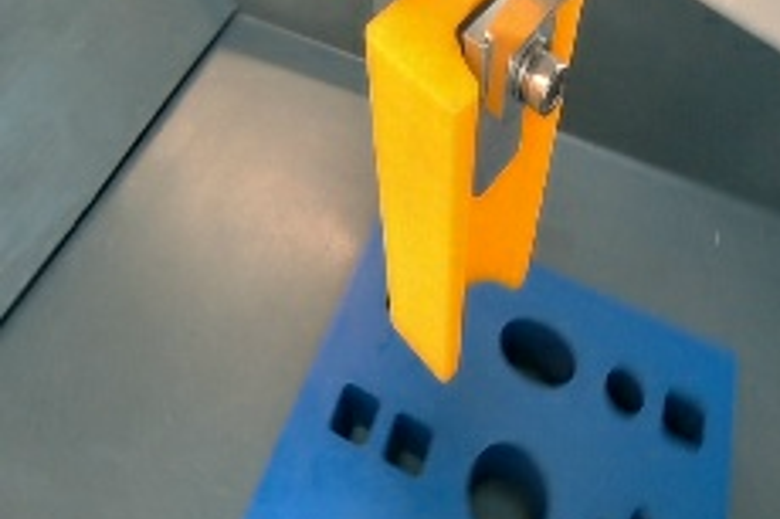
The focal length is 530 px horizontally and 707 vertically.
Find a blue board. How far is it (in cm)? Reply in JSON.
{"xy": [557, 503], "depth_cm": 27.2}
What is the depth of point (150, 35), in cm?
46.6
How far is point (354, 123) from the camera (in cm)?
46.0
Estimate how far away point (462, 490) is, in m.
0.275
